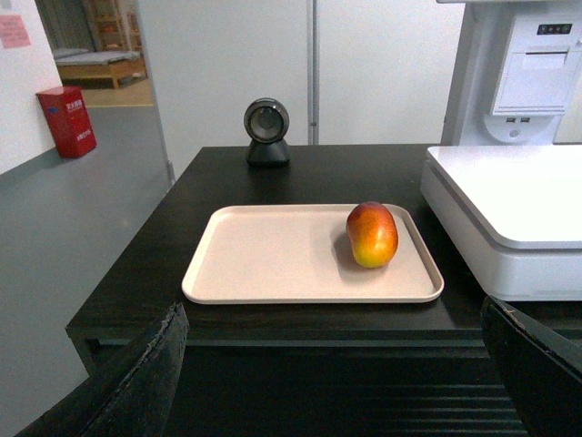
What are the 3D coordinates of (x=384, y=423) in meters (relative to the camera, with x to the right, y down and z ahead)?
(0.102, 0.239, 0.439)

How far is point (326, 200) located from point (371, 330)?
0.30m

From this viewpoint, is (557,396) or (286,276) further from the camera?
(286,276)

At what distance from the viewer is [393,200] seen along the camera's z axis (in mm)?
618

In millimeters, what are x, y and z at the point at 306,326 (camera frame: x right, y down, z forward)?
(7, 105, 383)

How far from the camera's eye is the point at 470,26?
1.977ft

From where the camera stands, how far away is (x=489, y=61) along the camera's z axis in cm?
58.4

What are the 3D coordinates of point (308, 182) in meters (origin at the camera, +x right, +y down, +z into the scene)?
(0.017, -0.084, 0.697)

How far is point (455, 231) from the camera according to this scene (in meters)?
0.47

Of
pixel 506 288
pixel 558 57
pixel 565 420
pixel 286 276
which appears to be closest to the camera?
pixel 565 420

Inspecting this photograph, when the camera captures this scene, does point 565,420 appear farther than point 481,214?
No

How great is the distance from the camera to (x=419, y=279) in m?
0.43

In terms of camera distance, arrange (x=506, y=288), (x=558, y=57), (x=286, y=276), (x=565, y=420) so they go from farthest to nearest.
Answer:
(x=558, y=57)
(x=286, y=276)
(x=506, y=288)
(x=565, y=420)

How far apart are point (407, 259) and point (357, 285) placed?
0.09 m

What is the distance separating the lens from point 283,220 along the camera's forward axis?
56.7cm

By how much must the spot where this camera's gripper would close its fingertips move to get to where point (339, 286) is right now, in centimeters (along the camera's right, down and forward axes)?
(3.8, 4.8, 33.1)

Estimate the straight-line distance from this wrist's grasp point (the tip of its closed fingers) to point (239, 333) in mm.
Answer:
307

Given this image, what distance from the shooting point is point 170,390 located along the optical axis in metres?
0.09

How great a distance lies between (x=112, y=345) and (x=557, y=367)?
0.44m

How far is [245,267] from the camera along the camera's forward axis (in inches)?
18.49

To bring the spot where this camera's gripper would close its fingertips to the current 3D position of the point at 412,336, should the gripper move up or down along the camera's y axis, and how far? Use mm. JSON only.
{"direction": "down", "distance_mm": 91}

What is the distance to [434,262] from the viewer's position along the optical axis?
46.7 cm

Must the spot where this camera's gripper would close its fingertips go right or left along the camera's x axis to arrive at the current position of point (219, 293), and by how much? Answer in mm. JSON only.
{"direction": "left", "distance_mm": 102}

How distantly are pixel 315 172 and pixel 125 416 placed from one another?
0.69 metres

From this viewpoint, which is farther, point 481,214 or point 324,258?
point 324,258

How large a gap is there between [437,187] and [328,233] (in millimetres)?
170

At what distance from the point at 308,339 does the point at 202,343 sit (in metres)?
0.12
